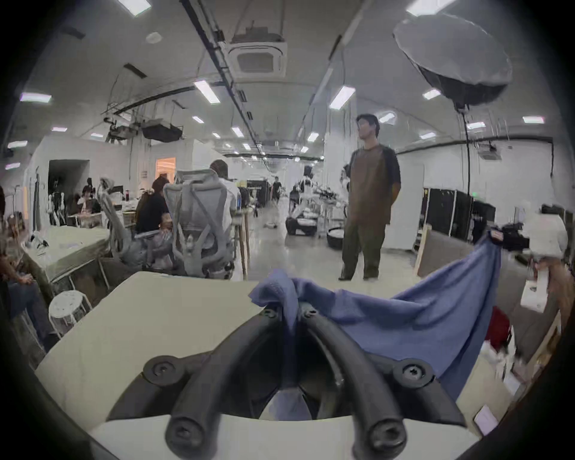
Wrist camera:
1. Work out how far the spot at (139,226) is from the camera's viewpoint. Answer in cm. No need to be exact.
114 cm
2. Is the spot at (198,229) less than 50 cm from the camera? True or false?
false
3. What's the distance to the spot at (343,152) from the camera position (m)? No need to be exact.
5.33 m
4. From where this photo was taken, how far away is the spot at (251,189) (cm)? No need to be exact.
701 cm
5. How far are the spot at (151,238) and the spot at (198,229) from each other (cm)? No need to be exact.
52 cm
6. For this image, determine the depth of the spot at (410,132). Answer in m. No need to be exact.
5.45 m
